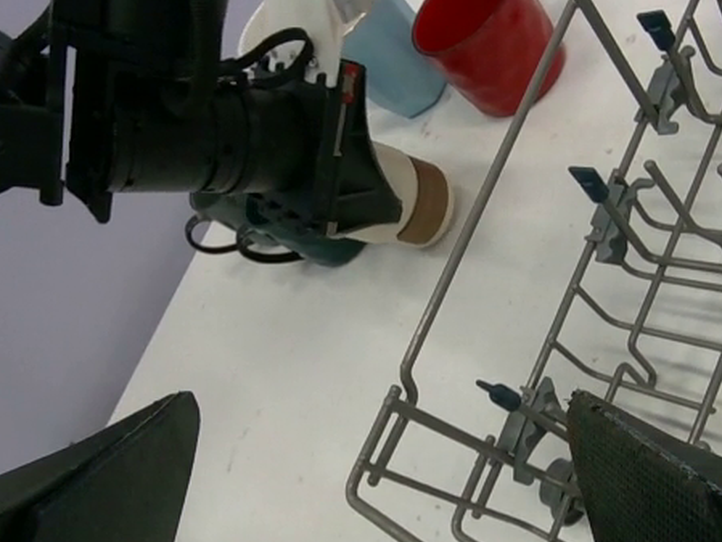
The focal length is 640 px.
> Relative to the gripper, how far over to the left or right is the red cup? [cm]
Close to 7.1 centimetres to the right.
> Along the gripper's pointing direction, how far is the fingertip plane from the red cup? [cm]
33.9 centimetres in the pointing direction.
